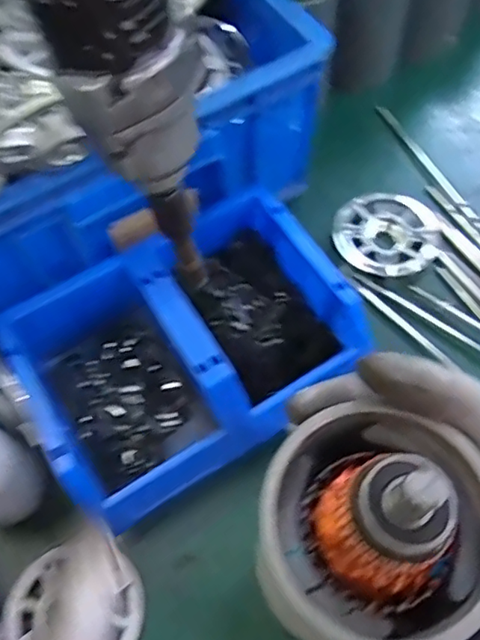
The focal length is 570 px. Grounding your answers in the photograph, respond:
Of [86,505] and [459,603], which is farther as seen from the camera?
[86,505]

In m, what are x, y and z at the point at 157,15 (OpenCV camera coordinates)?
(-0.022, -0.080, 0.148)

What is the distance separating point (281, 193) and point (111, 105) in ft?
1.10

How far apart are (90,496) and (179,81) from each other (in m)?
0.26

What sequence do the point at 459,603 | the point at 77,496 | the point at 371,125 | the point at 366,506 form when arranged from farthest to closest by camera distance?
the point at 371,125, the point at 77,496, the point at 459,603, the point at 366,506

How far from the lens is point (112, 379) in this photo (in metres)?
0.43

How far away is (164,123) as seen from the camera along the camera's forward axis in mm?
173

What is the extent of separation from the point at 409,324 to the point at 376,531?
0.30 metres

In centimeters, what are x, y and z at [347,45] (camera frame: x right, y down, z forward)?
(9.6, -24.5, 50.5)

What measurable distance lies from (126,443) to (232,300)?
0.13 m

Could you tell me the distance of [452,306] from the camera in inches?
17.14

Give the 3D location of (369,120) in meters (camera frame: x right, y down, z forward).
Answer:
(0.123, -0.190, 0.540)

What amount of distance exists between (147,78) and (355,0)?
1.320ft

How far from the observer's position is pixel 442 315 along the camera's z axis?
1.416 feet

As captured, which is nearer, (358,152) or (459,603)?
(459,603)

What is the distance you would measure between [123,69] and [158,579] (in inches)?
12.48

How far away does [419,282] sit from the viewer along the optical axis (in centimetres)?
45.3

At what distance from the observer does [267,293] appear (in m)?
0.45

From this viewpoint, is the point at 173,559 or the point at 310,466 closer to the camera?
the point at 310,466

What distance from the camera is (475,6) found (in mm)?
532

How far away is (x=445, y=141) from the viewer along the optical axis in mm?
515

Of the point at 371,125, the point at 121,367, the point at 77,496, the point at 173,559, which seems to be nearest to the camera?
the point at 77,496

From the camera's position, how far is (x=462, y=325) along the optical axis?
1.407 ft
